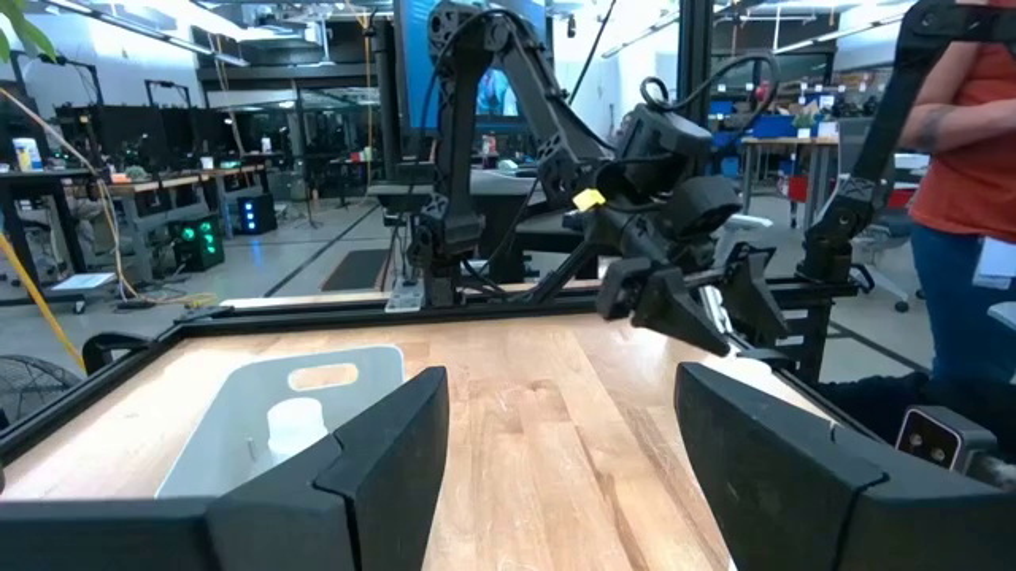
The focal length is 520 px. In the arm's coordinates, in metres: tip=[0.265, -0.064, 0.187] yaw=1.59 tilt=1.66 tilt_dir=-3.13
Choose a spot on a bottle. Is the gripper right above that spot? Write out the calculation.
Bottle: pixel (297, 429)
Where the gripper would land: below the picture
Error right in the picture: about -0.158 m
Error up in the picture: about 0.207 m
Picture right, in the arm's axes = (cos(yaw), sin(yaw)) = (cos(1.59), sin(1.59)) = (-0.019, 1.000)
Picture up, in the arm's axes = (-sin(yaw), cos(yaw)) = (-1.000, -0.019)
Move = error right * picture right + error up * picture up = -0.158 * (-0.019, 1.000) + 0.207 * (-1.000, -0.019) = (-0.204, -0.162) m
New position = tip + move = (0.265, -0.064) + (-0.204, -0.162) = (0.061, -0.226) m
Length of the move = sqrt((-0.204)^2 + (-0.162)^2) = 0.260 m
Lined up (within 0.02 m)? 0.260 >= 0.02, so no
